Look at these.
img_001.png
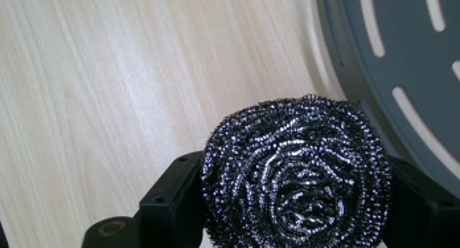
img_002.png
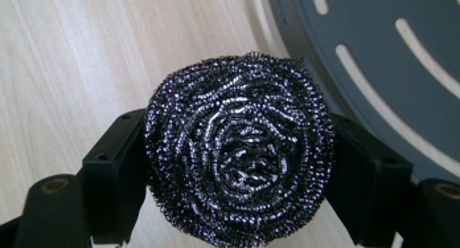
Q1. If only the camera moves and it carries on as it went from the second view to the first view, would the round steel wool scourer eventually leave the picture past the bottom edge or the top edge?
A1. The bottom edge

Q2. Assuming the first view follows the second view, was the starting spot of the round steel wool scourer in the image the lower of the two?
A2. No

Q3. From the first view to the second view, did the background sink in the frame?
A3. No

